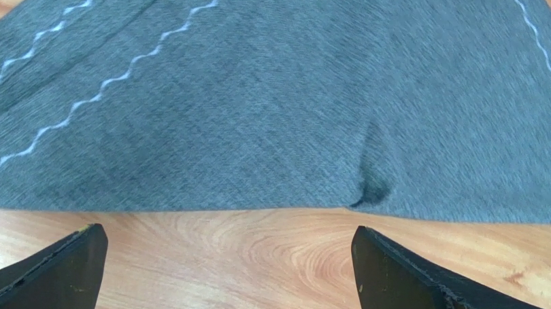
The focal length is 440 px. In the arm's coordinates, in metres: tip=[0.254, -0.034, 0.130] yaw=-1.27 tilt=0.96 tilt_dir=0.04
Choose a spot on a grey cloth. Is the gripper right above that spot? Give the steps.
Grey cloth: at (238, 70)
Going straight down, the gripper lands at: (157, 220)
Offset right in the image: about 0.049 m
Offset up in the image: about 0.095 m
Image right, in the arm's axes = (cos(yaw), sin(yaw)) = (cos(-1.27), sin(-1.27)) = (0.296, -0.955)
Image up, in the arm's axes = (-sin(yaw), cos(yaw)) = (0.955, 0.296)
Move = offset right * image right + offset up * image up = 0.049 * (0.296, -0.955) + 0.095 * (0.955, 0.296) = (0.105, -0.019) m
Goal = tip + move = (0.254, -0.034) + (0.105, -0.019) = (0.359, -0.053) m
Distance to move = sqrt(0.105^2 + (-0.019)^2) = 0.107 m
Lined up (within 0.02 m)? 0.107 >= 0.02, so no
